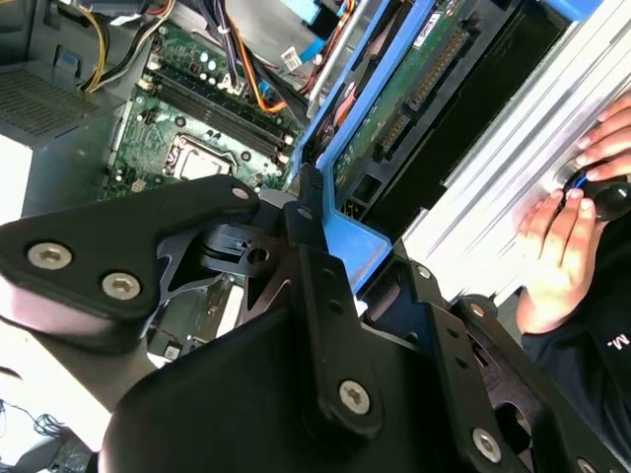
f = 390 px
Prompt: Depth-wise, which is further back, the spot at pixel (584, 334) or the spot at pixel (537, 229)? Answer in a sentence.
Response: Of the pair the spot at pixel (584, 334) and the spot at pixel (537, 229), the one farther out is the spot at pixel (584, 334).

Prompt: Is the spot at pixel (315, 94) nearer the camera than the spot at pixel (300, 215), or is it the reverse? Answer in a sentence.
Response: Out of the spot at pixel (315, 94) and the spot at pixel (300, 215), closest to the camera is the spot at pixel (300, 215).

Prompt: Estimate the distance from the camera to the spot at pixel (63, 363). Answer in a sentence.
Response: The depth at the spot at pixel (63, 363) is 2.4 inches.

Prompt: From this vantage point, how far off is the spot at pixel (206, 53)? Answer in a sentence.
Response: Looking through the camera, the spot at pixel (206, 53) is about 14.4 inches away.

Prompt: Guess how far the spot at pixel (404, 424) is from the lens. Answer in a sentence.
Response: The estimated depth of the spot at pixel (404, 424) from the camera is 2.8 inches.

